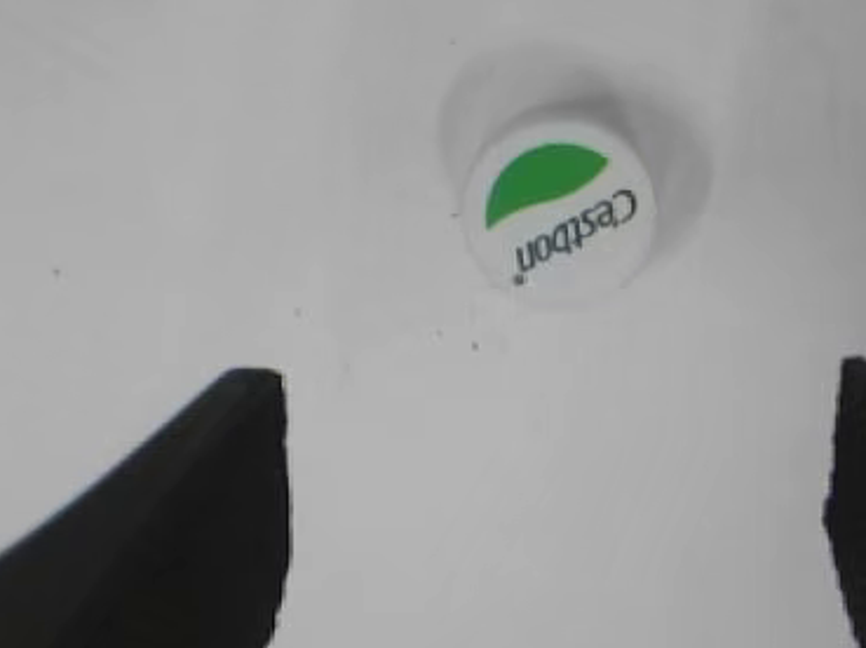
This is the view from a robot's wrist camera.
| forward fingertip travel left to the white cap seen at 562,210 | 5.7 cm |
